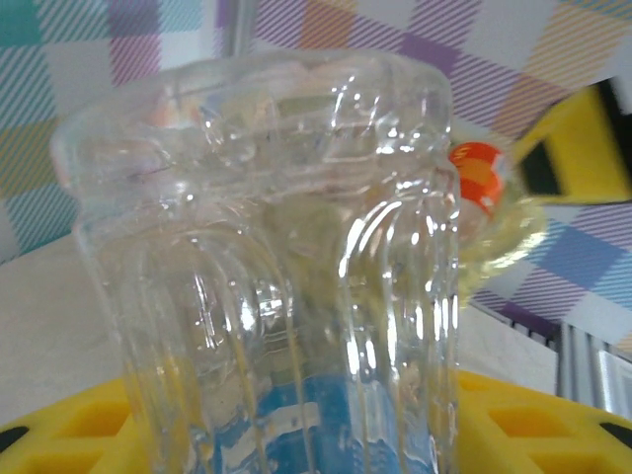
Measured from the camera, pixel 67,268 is 52.0 centimetres away.
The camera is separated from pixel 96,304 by 48.7 centimetres.
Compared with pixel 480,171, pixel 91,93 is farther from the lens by 18.7 centimetres.
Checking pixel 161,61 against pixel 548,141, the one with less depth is pixel 548,141.
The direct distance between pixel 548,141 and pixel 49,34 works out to 52.3 centimetres.
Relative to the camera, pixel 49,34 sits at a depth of 44.1 centimetres.
